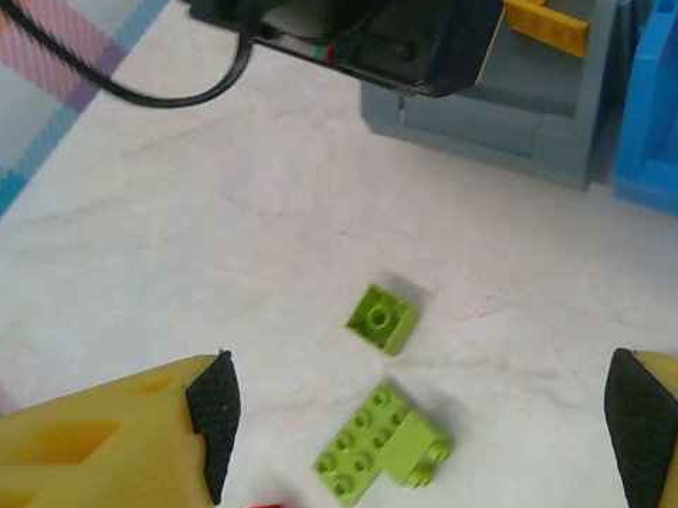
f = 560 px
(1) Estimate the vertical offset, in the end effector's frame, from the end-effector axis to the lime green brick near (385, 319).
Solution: It's 162 millimetres down in the gripper's frame.
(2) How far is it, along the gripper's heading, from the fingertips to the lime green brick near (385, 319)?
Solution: Approx. 201 millimetres.
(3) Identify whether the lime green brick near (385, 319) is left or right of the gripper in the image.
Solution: Confirmed: left.
